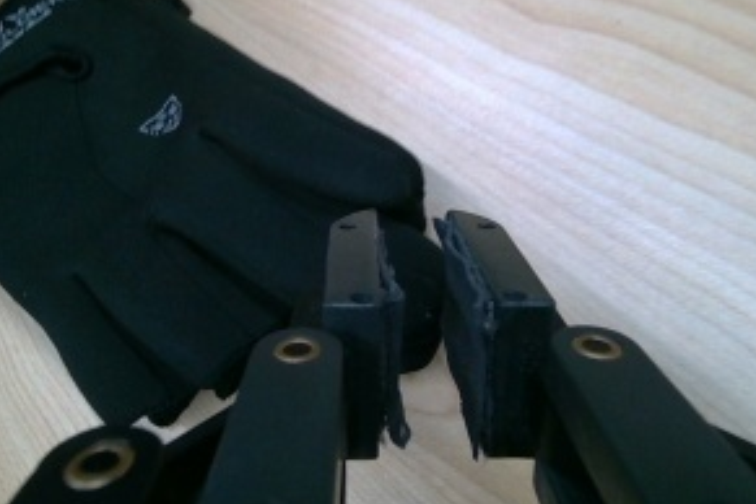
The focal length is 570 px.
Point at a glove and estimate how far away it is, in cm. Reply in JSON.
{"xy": [136, 172], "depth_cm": 18.1}
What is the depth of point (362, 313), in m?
0.073
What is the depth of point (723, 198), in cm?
14.4
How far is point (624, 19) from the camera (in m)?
0.174
